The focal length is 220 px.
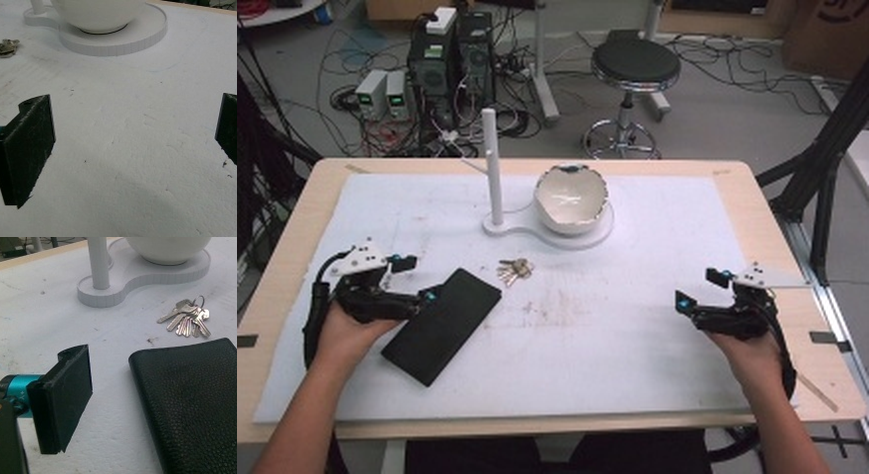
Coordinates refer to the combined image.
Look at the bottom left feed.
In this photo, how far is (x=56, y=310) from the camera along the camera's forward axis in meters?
0.253

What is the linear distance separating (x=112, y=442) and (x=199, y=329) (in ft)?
0.498

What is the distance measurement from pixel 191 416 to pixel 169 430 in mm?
18

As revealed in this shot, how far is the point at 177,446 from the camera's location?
123 mm

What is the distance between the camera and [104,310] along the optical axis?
10.00 inches

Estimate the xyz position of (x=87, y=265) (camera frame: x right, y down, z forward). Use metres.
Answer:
(-0.046, -0.140, 0.343)

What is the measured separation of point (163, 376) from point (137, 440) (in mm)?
49

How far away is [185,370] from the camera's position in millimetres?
163

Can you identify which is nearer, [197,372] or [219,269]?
[197,372]

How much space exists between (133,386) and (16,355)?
10.7 centimetres

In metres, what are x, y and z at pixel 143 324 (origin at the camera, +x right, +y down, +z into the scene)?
(0.029, -0.034, 0.235)

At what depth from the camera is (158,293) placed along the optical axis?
0.928 ft

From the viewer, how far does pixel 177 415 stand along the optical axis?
13.6 cm

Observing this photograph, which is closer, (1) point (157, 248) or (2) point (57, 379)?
(2) point (57, 379)

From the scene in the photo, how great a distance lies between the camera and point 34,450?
141mm

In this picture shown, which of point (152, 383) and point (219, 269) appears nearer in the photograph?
point (152, 383)

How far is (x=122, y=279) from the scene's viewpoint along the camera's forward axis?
0.928 ft
